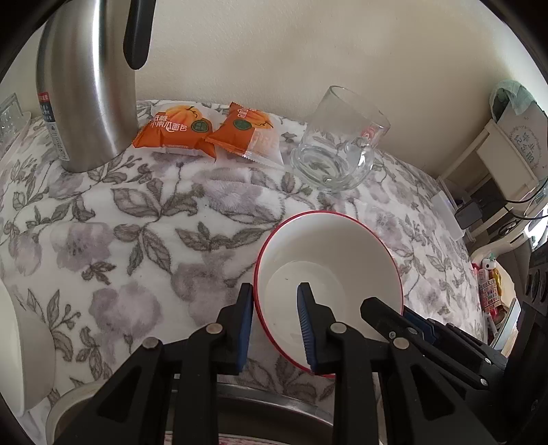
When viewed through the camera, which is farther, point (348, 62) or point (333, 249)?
point (348, 62)

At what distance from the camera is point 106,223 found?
148mm

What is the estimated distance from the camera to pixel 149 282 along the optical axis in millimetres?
146

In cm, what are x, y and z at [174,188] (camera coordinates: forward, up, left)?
(18.5, 4.6, 9.6)

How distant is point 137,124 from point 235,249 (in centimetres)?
21.6

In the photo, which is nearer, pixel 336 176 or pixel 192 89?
pixel 336 176

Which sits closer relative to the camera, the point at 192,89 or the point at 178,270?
the point at 178,270

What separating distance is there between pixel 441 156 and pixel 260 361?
66.0 centimetres

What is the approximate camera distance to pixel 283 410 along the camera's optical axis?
84 mm

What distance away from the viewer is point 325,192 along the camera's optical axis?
25.0cm

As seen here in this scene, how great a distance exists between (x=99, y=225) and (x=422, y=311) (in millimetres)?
381

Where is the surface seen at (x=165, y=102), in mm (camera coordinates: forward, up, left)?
(260, 218, 175)

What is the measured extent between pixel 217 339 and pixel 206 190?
15.5 cm

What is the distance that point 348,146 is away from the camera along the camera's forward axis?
0.612ft

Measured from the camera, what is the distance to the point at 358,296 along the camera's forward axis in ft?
0.56

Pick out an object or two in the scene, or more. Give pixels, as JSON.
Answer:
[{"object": "glass mug", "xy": [339, 144]}, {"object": "steel thermos jug", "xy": [82, 89]}]

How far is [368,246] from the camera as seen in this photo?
0.525ft

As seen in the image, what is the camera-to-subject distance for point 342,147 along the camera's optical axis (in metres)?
0.19
